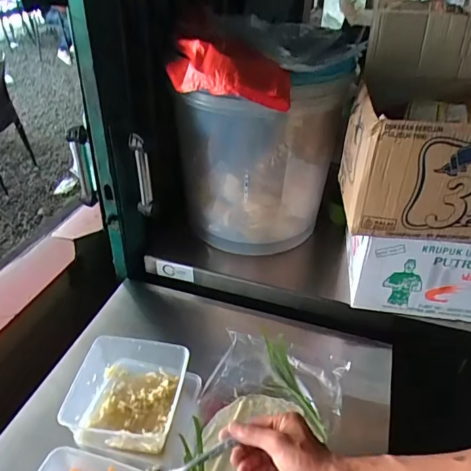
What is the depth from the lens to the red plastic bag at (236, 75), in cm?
78.3
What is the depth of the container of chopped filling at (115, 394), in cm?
74.5
